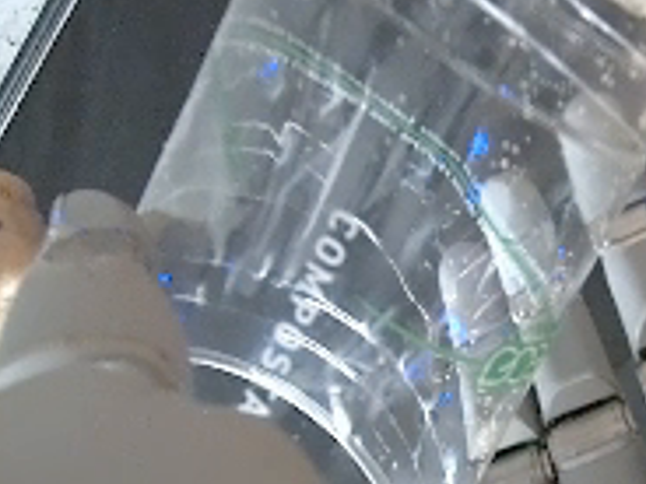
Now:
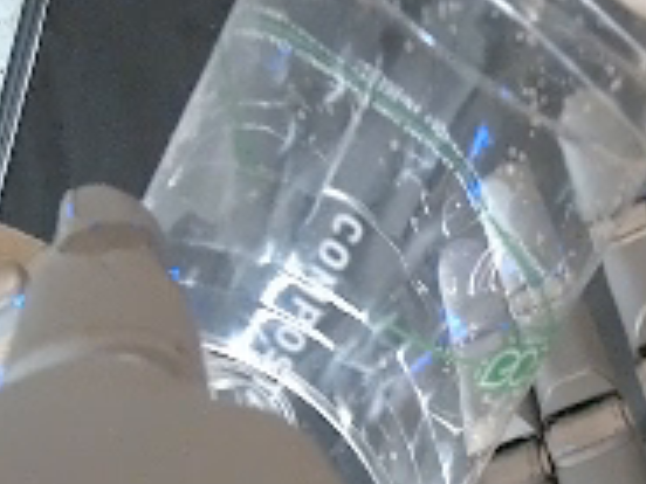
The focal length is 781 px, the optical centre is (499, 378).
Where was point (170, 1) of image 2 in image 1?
out of view
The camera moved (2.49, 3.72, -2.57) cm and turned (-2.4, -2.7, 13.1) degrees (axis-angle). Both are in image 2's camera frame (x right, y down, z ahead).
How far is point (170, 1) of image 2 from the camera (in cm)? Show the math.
In image 1: out of view, so can't triangulate
Estimated depth ≈ 73.8 cm
